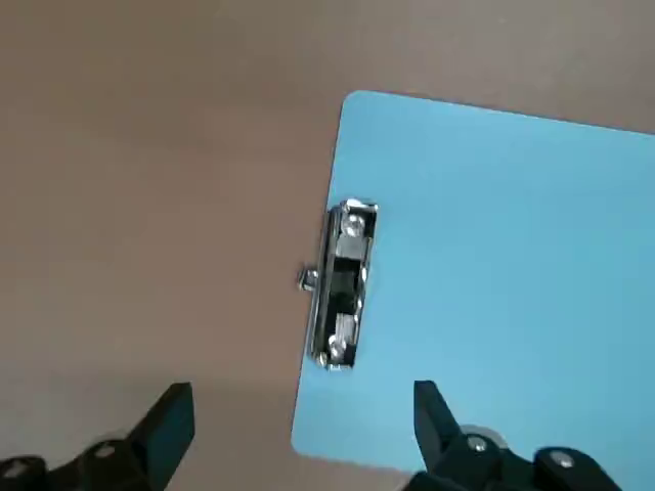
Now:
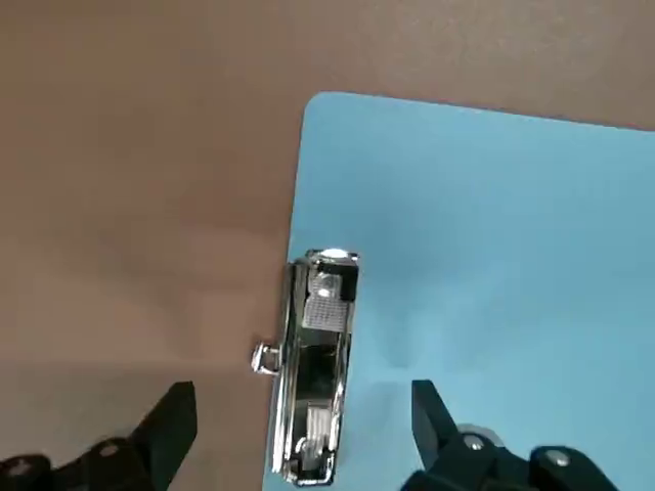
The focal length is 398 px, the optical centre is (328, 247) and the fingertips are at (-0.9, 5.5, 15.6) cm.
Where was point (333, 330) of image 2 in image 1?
[356, 259]
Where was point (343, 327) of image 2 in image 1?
[364, 256]
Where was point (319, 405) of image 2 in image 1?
[345, 312]
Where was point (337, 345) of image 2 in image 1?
[359, 269]
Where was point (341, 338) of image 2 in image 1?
[362, 264]
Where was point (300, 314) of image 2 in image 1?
[334, 246]
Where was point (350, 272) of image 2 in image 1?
[370, 217]
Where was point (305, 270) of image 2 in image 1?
[339, 214]
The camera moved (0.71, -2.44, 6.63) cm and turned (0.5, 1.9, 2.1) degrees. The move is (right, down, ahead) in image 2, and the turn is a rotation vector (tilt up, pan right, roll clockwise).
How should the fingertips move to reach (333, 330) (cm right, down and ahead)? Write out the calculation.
In image 1: (356, 259)
Lens distortion: small
Without the rotation = (356, 259) rotated by (-0.5, -1.9, -2.1) degrees = (343, 262)
Shift in y = 262 − 330 = -68 px
Pixels from centre = 262 − 247 = 15 px
Depth = (focal length × move down − pixels from centre × move ahead) ÷ shift = (398 × (-2.44) − 15 × 6.63) ÷ (-68) = (-971.12 − 99.45) ÷ (-68) = -1070.57 ÷ (-68) = 15.7 cm
Right of the camera = (x − centre x) × depth ÷ focal length = (333 − 328) × 15.7 ÷ 398 = 0.2 cm
Down from the camera = (y − centre y) × depth ÷ focal length = (330 − 247) × 15.7 ÷ 398 = 3.3 cm
Offset = (right, down, depth) − fingertips = (0.2, 3.3, 15.7) − (-0.9, 5.5, 15.6) = (1.1, -2.2, 0.1) cm
Would closing now pinch that exact spot? no
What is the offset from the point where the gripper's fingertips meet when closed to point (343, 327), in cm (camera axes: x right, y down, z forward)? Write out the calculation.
In image 1: (364, 256)
Lens distortion: small
Without the rotation = (364, 256) rotated by (-0.5, -1.9, -2.1) degrees = (351, 258)
Shift in y = 258 − 327 = -69 px
Pixels from centre = 258 − 247 = 11 px
Depth = (focal length × move down − pixels from centre × move ahead) ÷ shift = (398 × (-2.44) − 11 × 6.63) ÷ (-69) = (-971.12 − 72.93) ÷ (-69) = -1044.05 ÷ (-69) = 15.1 cm
Right of the camera = (x − centre x) × depth ÷ focal length = (343 − 328) × 15.1 ÷ 398 = 0.6 cm
Down from the camera = (y − centre y) × depth ÷ focal length = (327 − 247) × 15.1 ÷ 398 = 3.0 cm
Offset = (right, down, depth) − fingertips = (0.6, 3.0, 15.1) − (-0.9, 5.5, 15.6) = (1.5, -2.5, -0.5) cm
Would closing now pinch that exact spot? no
